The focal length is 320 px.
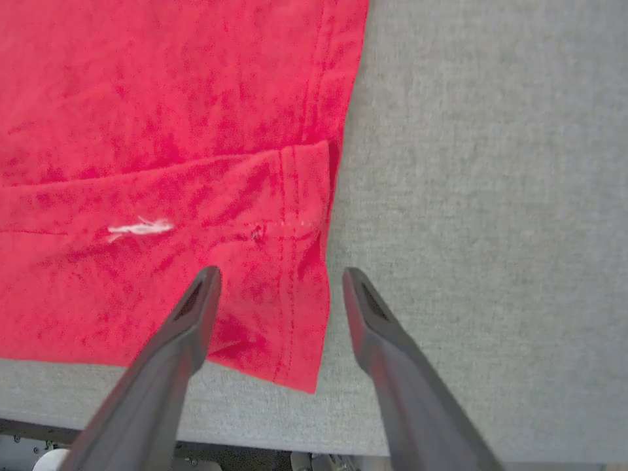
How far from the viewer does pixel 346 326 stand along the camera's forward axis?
0.138 m

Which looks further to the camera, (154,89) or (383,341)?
(154,89)

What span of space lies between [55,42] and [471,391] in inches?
9.01

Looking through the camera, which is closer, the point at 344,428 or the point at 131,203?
the point at 131,203

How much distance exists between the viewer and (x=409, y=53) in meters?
0.129

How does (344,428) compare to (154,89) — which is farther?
(344,428)

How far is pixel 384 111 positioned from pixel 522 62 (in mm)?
56

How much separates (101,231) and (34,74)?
7.4 cm

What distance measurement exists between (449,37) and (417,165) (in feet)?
0.168

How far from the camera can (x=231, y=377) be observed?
0.140m

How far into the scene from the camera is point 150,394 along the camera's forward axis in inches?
2.39

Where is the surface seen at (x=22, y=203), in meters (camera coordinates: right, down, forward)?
(-0.124, -0.014, 0.123)

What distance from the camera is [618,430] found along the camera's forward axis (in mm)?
143

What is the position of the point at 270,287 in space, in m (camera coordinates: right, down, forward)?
(-0.017, 0.020, 0.125)

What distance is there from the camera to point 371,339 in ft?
0.266

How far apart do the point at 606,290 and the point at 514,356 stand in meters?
0.044

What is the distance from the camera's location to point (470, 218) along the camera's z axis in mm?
133

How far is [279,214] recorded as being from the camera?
4.82 inches

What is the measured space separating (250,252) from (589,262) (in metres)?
0.134

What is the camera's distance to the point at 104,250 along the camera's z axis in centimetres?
12.7

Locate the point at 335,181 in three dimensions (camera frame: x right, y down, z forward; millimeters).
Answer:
(8, -21, 128)
